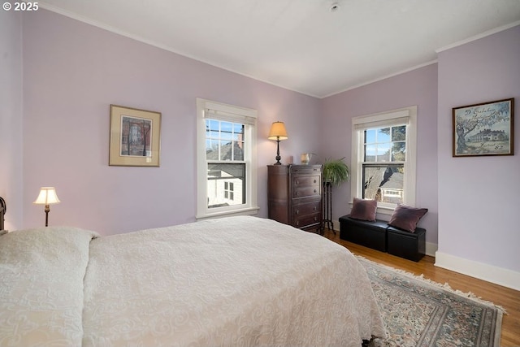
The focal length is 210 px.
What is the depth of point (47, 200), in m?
1.77
